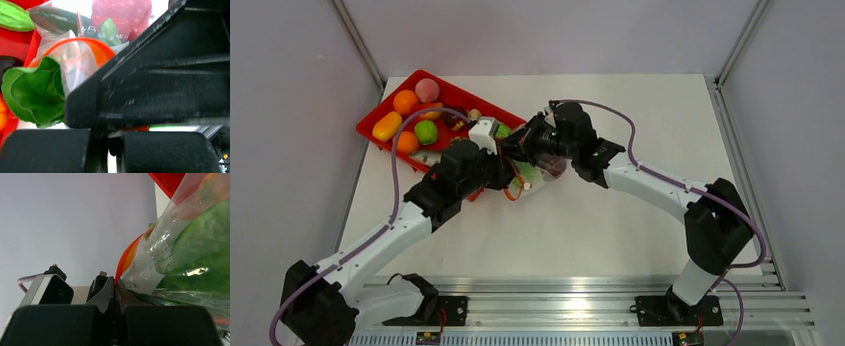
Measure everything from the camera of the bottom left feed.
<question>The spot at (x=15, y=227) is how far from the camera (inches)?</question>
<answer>The camera is 21 in from the spot at (x=15, y=227).</answer>
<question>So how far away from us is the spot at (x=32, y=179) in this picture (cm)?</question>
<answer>About 48 cm.</answer>
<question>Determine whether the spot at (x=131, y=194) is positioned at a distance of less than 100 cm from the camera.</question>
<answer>Yes.</answer>
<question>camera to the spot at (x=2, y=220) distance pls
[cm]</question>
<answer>About 51 cm.</answer>
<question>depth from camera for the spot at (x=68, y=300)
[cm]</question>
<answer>Looks like 16 cm.</answer>
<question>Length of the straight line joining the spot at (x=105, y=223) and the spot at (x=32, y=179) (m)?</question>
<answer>That's roughly 0.30 m.</answer>
